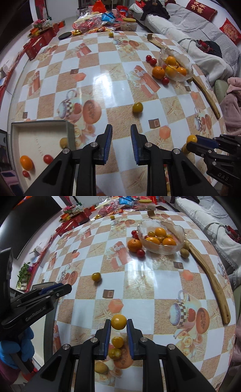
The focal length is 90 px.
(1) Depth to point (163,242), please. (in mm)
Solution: 171 mm
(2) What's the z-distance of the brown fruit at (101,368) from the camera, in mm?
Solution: 136 mm
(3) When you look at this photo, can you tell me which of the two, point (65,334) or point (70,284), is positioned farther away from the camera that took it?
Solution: point (70,284)
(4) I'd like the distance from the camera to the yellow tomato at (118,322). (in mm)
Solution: 113 mm
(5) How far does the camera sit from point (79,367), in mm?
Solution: 42 mm
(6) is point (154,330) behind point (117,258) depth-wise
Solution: no
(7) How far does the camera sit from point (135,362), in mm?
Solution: 141 mm
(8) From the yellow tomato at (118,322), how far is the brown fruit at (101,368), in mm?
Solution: 108 mm
